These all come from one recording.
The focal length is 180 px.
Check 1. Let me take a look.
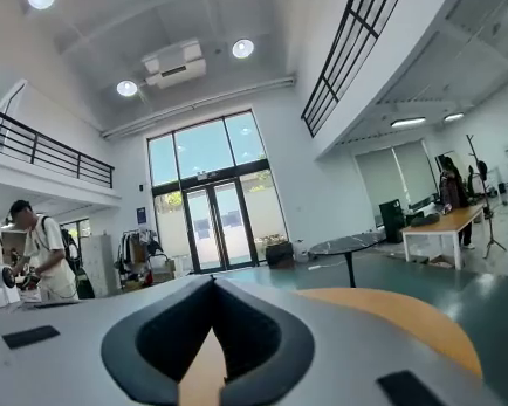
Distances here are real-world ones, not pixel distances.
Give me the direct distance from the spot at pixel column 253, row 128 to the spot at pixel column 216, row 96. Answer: 133 centimetres
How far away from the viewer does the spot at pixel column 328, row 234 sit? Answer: 420 centimetres
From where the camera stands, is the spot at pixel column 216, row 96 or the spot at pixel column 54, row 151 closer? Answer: the spot at pixel column 54, row 151
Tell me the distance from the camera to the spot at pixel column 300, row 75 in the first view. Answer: 390 centimetres
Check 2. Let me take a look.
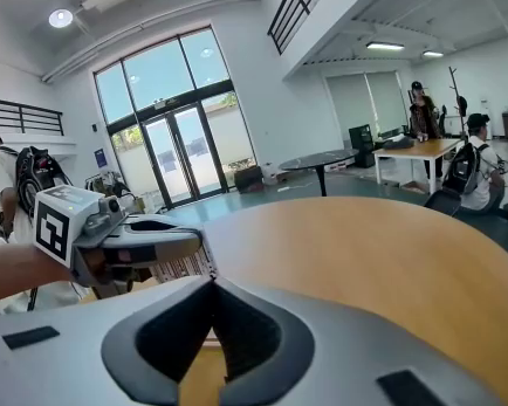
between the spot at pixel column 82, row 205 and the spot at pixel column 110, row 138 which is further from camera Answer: the spot at pixel column 110, row 138
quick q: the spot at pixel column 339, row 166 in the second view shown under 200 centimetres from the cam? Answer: no
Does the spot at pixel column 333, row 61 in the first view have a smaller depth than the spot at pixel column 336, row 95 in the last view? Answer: yes
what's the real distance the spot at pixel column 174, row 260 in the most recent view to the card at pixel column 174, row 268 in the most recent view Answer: 3 centimetres
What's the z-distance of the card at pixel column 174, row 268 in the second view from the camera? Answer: 19 centimetres
